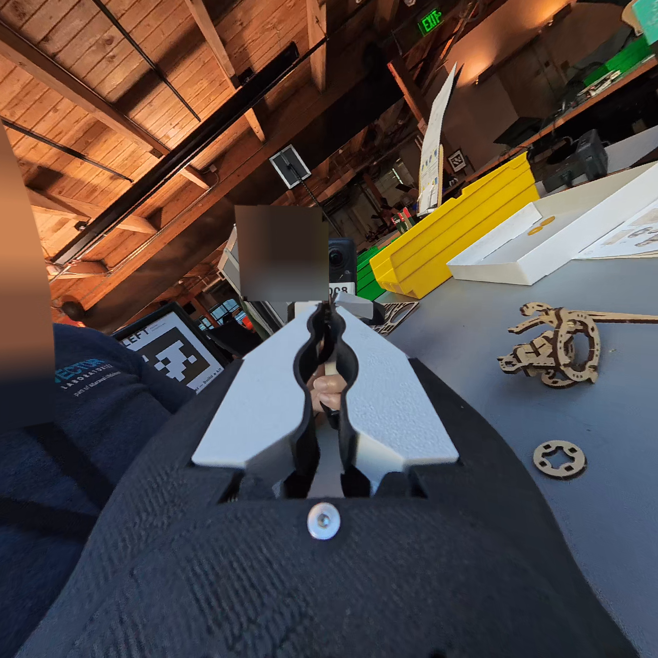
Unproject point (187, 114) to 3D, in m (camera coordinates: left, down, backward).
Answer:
(1.790, -2.710, -3.496)

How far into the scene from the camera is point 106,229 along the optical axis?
360.5 cm

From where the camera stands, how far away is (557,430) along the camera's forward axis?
157 mm

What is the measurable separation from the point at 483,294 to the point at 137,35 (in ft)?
12.239

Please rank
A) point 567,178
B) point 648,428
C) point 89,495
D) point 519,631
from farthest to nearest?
1. point 567,178
2. point 89,495
3. point 648,428
4. point 519,631

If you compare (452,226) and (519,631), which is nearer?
(519,631)

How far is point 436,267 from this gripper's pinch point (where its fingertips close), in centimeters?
40.8

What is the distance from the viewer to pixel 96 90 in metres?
2.574

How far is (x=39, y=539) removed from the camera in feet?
0.547

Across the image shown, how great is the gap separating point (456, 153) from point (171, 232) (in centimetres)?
504.0

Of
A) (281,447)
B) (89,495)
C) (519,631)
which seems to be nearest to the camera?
(519,631)

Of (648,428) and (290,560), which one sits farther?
(648,428)

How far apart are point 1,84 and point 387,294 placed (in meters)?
3.449

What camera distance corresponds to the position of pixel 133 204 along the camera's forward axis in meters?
3.500

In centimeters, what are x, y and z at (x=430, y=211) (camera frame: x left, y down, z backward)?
(-40.0, -46.3, -108.5)

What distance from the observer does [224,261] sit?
86.6cm

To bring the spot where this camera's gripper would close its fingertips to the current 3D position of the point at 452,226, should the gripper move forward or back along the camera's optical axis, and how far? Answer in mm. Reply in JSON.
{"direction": "forward", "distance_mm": 327}

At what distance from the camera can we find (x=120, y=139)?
10.389ft

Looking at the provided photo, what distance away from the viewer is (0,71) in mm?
2035

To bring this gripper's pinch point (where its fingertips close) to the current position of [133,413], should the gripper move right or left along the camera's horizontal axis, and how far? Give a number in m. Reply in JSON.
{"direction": "left", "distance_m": 0.198}

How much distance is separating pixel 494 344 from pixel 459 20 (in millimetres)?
6904

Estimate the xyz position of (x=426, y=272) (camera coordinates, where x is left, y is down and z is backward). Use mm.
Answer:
(-176, -101, -499)

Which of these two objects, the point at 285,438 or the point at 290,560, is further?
the point at 285,438

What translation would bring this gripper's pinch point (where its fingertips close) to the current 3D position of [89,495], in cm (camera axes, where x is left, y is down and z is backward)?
(17.2, 13.4, -4.7)

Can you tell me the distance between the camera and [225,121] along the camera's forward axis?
3372 millimetres

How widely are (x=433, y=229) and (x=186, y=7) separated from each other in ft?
11.996

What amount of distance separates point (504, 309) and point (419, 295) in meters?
0.214
